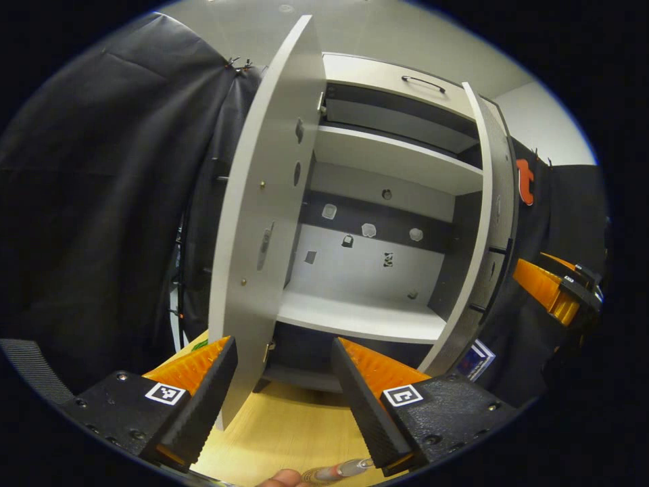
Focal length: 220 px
Find the distance between the point at (203, 230) and the camera.
Options: 26.7 in | 47.9 in
=> 26.7 in
depth of the point at (389, 256)
Options: 14.0 in | 25.9 in
=> 25.9 in
Can you tell how far the point at (205, 265) is from the camera?
Options: 13.7 in | 56.5 in | 27.8 in | 115.1 in
=> 27.8 in
Under 1 in from the camera, the point at (188, 383)?
Options: No | Yes
=> No
